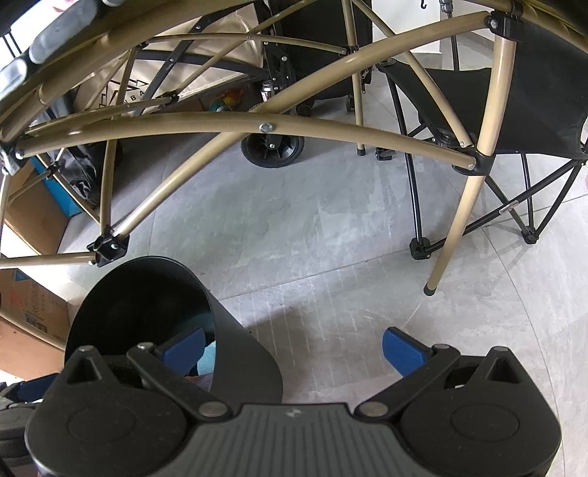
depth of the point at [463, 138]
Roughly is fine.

roughly 22 centimeters

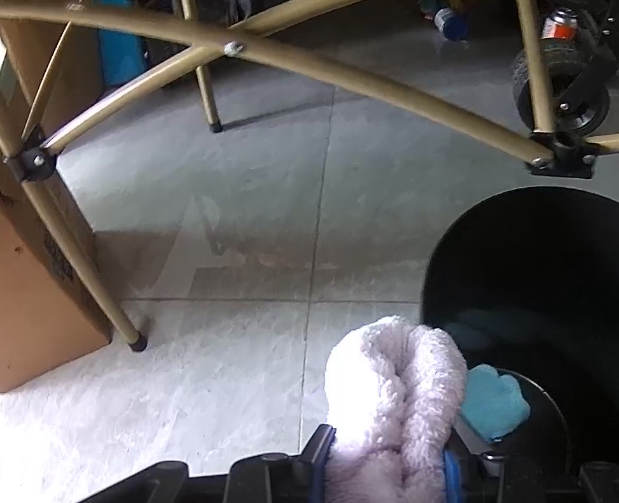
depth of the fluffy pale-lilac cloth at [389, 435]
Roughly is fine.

roughly 12 centimeters

